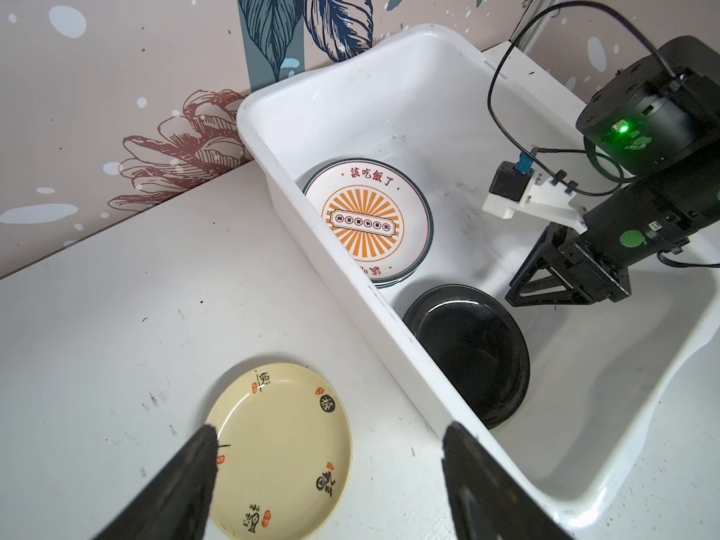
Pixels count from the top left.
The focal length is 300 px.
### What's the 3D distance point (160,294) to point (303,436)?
It comes to 22.9 cm.

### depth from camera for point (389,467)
Its depth is about 33.3 cm.

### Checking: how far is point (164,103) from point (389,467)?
They're about 45.0 cm apart.

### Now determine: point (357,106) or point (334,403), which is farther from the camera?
Point (357,106) is the farther one.

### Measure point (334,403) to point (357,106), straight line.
roughly 34.9 cm

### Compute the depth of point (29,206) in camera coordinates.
I'd say 29.6 cm.

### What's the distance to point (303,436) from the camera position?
That's 32.2 cm.

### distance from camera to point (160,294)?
It's roughly 34.7 cm from the lens.

